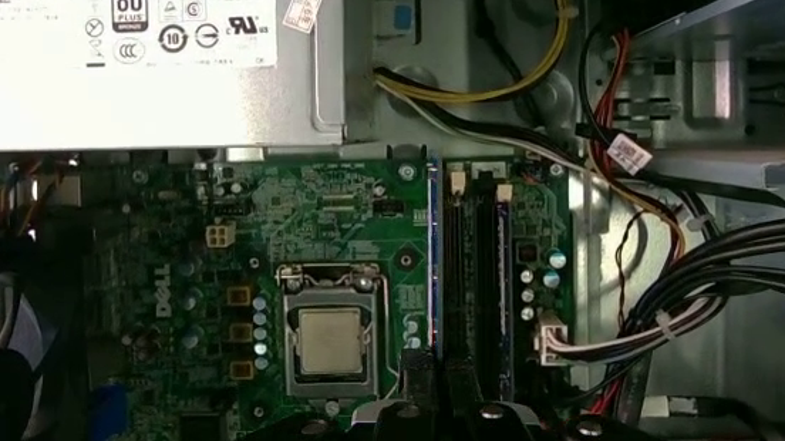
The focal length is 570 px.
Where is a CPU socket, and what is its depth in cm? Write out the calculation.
Location: (329, 298)
Edge pixels: (330, 265), (330, 397)
Span in pixels = 397 − 265 = 132 px
True span ≈ 6.5 cm
Distance from the camera = focal length × true span / span in pixels = 570 × 6.5 / 132 = 28.1 cm
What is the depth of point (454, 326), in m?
0.272
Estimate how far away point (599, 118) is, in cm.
24.3
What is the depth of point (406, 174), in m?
0.275
